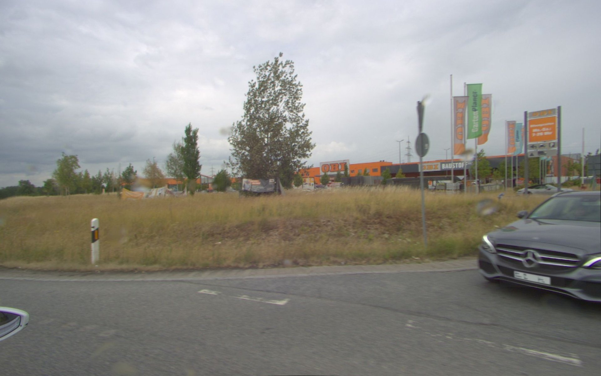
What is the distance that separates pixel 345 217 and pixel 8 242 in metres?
10.1

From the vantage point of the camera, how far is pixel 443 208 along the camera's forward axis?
13.9 meters

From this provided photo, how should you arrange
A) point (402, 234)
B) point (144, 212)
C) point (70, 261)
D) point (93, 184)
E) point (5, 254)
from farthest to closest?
point (93, 184) > point (144, 212) > point (402, 234) > point (5, 254) > point (70, 261)

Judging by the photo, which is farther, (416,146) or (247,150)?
(247,150)

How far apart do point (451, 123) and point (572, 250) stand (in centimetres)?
2252

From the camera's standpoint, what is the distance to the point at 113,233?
10.2m

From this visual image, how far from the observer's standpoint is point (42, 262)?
6.64 meters

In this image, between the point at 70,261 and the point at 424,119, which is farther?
the point at 424,119

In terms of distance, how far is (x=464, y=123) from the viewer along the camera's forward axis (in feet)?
79.1

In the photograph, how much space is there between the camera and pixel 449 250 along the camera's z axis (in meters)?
7.52

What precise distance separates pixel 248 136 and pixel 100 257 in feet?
51.7

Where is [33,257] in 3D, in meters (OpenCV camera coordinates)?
(-6.16, 1.41, 7.08)

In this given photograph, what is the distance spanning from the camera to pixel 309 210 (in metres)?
11.4

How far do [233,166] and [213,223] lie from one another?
1354cm

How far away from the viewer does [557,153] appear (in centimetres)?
2462

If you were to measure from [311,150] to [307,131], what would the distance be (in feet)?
10.0

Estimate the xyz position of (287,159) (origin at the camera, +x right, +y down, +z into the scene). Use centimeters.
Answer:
(-103, -246, 2333)

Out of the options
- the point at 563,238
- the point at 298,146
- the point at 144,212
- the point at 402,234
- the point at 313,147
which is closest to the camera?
the point at 563,238

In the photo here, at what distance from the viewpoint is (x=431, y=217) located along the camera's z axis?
488 inches

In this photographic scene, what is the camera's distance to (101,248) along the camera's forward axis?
7458 millimetres

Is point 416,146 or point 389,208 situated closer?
point 416,146

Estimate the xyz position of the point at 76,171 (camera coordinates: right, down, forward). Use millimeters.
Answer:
(-27148, -2563, 37217)

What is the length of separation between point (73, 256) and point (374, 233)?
8240 millimetres
